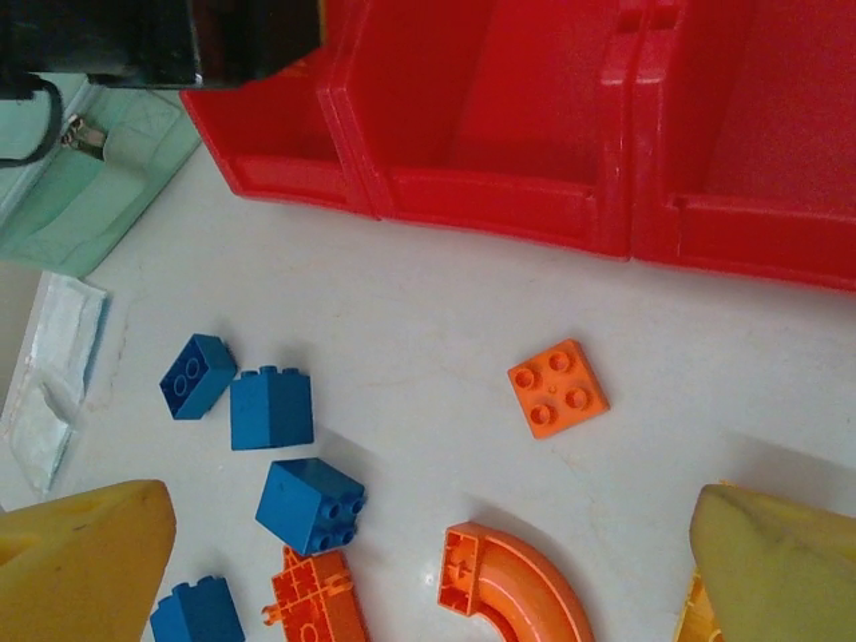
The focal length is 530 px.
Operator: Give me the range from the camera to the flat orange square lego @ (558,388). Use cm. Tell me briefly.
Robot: Looks like 21.3cm.
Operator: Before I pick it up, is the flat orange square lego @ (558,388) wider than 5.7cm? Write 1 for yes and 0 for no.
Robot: 0
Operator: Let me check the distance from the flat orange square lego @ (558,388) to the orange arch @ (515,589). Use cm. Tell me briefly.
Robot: Roughly 8.1cm.
